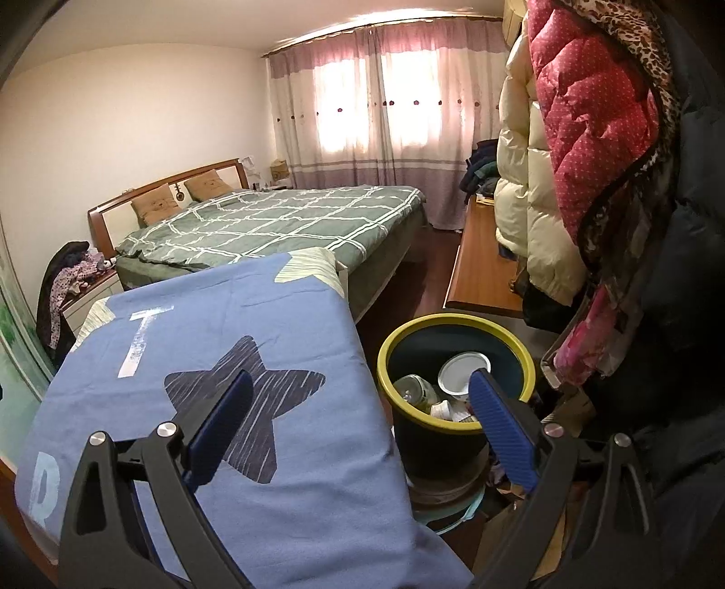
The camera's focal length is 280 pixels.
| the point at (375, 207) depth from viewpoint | 168.5 cm |
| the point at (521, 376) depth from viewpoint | 35.3 cm |
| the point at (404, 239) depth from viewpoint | 182.8 cm |
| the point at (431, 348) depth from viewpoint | 48.0 cm |
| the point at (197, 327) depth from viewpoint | 40.5 cm |
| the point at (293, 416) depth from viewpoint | 26.5 cm |
